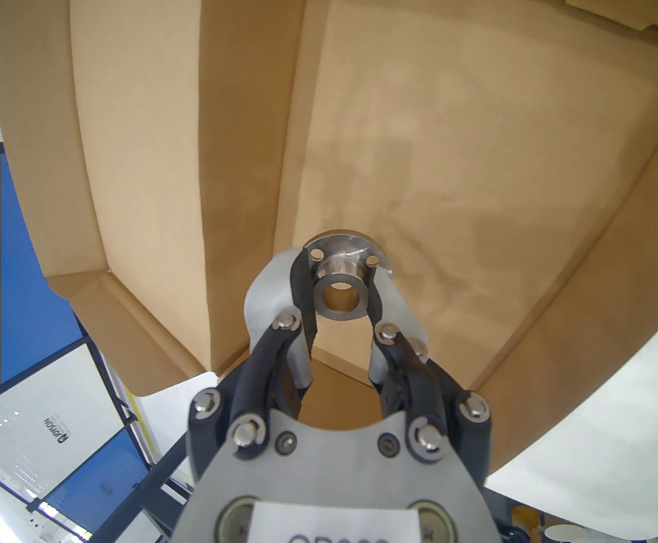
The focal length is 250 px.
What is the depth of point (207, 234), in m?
0.143
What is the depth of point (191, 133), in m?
0.118
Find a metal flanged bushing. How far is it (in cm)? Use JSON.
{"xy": [343, 259], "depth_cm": 13.2}
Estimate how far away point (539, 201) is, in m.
0.130
